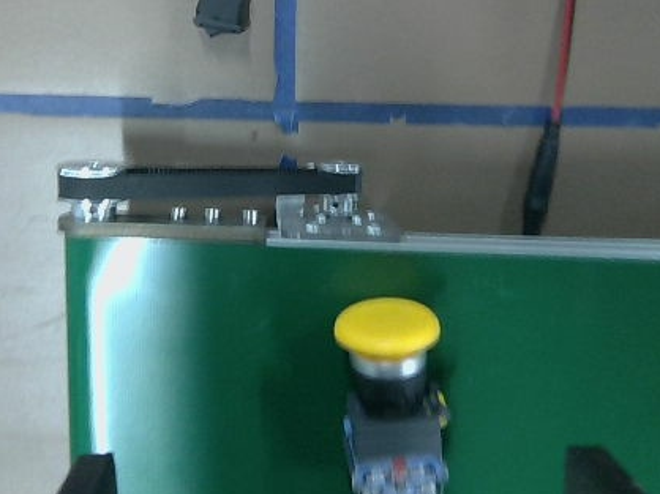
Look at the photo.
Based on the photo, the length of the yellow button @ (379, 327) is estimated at 40 mm.
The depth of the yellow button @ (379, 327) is 277 mm.
